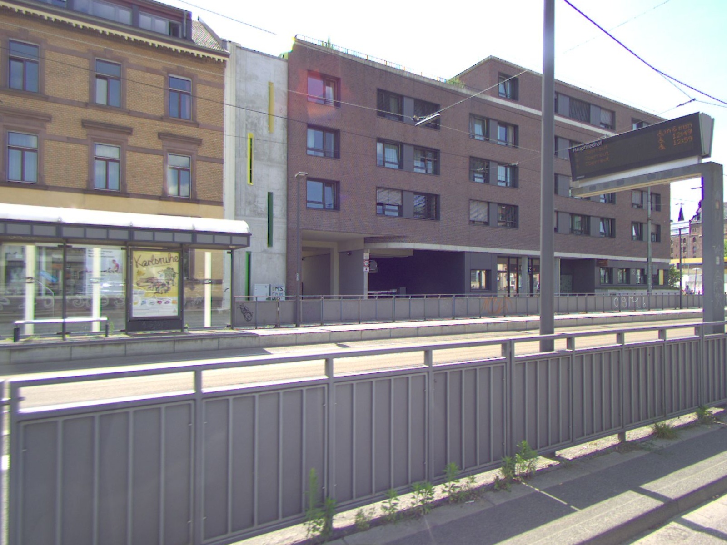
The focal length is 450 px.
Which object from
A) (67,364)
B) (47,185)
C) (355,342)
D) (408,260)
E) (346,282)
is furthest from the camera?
(408,260)

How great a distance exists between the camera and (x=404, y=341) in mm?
12257

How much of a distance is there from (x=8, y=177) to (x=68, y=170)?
223cm

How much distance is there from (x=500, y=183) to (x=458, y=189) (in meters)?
4.22

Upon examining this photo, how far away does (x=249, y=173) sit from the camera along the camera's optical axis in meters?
23.7

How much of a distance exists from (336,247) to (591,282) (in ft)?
74.1

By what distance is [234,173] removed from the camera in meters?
23.3

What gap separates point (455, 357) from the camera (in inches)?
383

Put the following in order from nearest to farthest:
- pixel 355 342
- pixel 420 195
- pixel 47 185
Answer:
pixel 355 342
pixel 47 185
pixel 420 195

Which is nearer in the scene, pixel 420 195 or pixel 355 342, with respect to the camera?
pixel 355 342

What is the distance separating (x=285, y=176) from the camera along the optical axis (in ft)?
80.7

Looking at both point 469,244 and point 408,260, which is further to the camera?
point 408,260

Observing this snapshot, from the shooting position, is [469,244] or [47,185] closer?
[47,185]

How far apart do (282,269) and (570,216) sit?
25.5 meters

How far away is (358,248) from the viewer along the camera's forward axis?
29.9m

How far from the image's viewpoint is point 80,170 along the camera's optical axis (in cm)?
1970

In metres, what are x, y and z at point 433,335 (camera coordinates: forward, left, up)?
(13.42, -2.11, -1.83)

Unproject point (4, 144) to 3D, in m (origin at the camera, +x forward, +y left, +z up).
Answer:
(18.53, 14.77, 5.07)

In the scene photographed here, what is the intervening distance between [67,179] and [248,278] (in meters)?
11.3

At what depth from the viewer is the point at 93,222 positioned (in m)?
10.1

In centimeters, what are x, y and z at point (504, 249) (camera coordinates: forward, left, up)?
(3280, -1037, 163)

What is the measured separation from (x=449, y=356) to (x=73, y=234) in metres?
8.59

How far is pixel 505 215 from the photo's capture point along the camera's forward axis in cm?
3322
